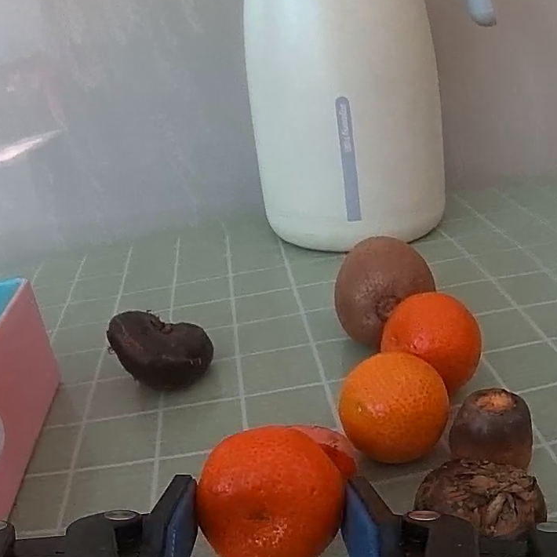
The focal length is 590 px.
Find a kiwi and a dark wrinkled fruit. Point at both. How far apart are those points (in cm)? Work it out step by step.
Kiwi: at (382, 288), depth ≈ 24.4 cm
Dark wrinkled fruit: at (160, 349), depth ≈ 25.1 cm
Offset across the image ≈ 9.8 cm
Depth offset = 25.1 − 24.4 = 0.7 cm
Distance = √(offset across the image² + depth offset²) = √(9.8² + 0.7²) = 9.8 cm
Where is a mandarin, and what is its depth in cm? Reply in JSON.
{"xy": [270, 498], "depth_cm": 12.1}
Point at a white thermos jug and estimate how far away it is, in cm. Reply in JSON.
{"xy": [343, 67], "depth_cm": 31.0}
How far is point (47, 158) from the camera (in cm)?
43.9
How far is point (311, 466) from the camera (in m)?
0.125
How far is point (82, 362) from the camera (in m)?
0.299
